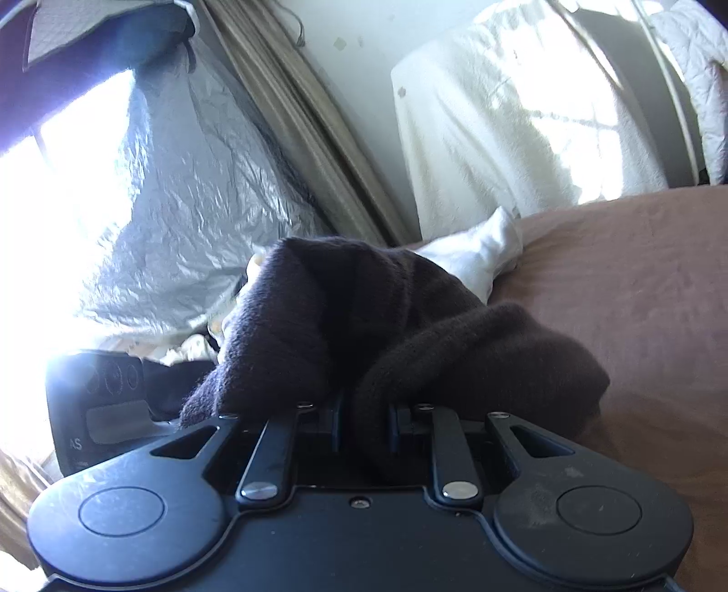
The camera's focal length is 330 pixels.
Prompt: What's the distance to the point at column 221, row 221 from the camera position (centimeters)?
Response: About 103.7 centimeters from the camera.

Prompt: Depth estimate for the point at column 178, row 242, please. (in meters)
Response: 0.924 meters.

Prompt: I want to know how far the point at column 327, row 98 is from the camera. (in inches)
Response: 51.3 inches from the camera.

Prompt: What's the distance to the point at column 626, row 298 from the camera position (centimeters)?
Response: Depth: 31.8 centimeters.

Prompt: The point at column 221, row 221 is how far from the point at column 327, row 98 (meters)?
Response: ~0.778 meters

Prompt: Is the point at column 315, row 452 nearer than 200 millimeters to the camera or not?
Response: yes

